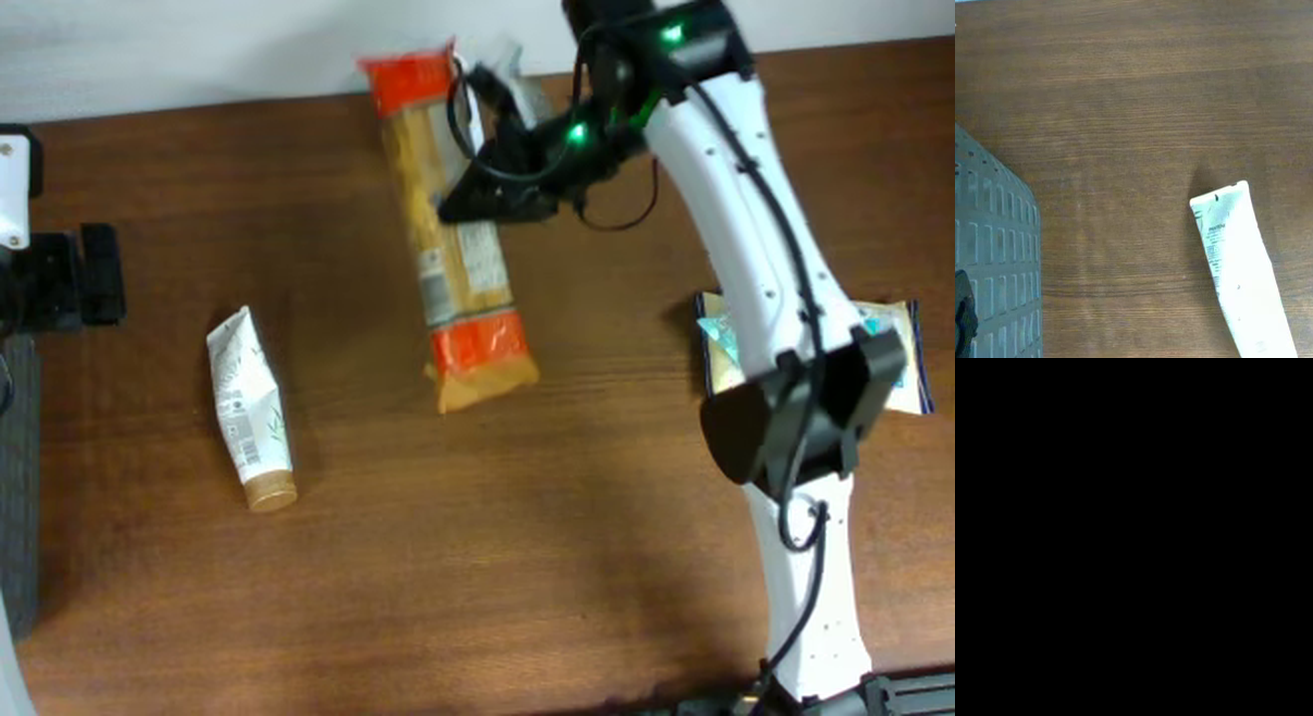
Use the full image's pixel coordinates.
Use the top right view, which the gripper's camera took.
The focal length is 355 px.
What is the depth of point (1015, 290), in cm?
31.0
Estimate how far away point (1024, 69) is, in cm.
48.4
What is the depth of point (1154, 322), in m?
0.39
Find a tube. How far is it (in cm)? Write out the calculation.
Location: (1240, 276)
Opposite edges: (1214, 285), (1273, 268)
Apparent size = √((1273 - 1214)² + (285 - 268)²) = 61 px
True size ≈ 6.3 cm
Distance = focal length × true size / apparent size = 355 × 6.3 / 61 = 36.7 cm
